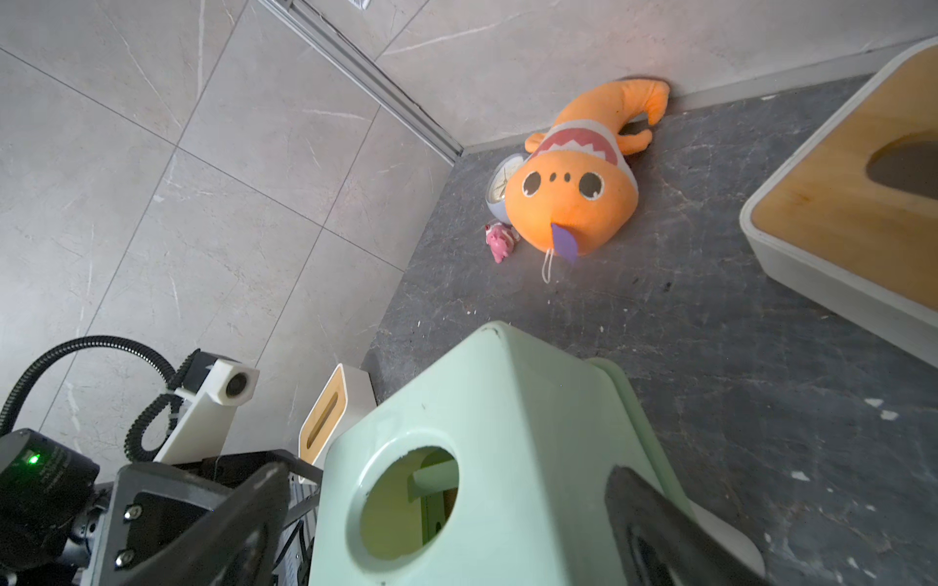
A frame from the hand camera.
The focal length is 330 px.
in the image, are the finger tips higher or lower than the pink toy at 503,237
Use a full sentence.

In the image, the finger tips appear lower than the pink toy at 503,237.

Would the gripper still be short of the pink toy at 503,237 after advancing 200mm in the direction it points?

yes

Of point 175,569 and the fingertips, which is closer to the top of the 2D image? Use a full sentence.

The fingertips are nearer the top of the 2D image than point 175,569.

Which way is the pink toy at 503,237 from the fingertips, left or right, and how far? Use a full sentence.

The lateral shift required before the jaws line up with the pink toy at 503,237 is 65mm to the right.

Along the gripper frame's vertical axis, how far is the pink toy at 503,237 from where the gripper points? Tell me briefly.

Go 46mm down.

